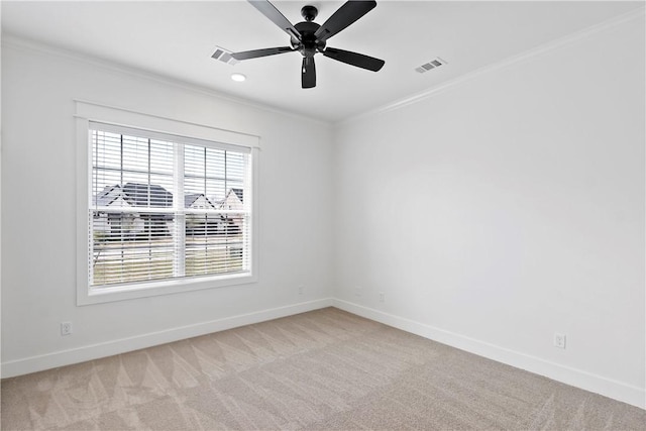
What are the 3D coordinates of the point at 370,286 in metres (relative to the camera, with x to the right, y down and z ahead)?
(0.64, 0.94, 4.47)

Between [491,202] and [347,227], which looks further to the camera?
[347,227]

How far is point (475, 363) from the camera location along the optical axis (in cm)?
307

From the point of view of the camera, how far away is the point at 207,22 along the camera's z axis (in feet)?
8.28

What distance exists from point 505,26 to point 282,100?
8.04 ft

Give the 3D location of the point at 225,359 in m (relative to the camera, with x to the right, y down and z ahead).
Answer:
(-0.91, 1.34, 3.14)

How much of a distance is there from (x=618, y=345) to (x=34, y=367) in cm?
461

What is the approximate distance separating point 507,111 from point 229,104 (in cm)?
297

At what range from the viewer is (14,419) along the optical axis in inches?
86.0

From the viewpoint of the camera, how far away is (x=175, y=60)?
3096 mm

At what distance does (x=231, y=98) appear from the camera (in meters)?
4.00

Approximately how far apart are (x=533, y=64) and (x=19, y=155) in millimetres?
4418

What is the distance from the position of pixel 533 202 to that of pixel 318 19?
2.33 m

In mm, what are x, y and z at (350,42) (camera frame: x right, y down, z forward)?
(230, -1431, 2793)

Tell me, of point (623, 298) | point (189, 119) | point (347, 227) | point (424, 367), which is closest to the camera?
point (623, 298)

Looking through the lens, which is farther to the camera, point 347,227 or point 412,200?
point 347,227

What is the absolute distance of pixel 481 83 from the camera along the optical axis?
3.28 meters

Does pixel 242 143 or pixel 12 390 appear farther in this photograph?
pixel 242 143

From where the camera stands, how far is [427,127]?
3793mm

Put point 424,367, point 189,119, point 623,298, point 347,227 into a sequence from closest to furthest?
point 623,298
point 424,367
point 189,119
point 347,227

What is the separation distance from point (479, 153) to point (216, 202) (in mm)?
2923

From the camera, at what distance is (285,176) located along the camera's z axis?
14.8 feet

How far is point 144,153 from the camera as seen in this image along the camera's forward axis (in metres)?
3.48
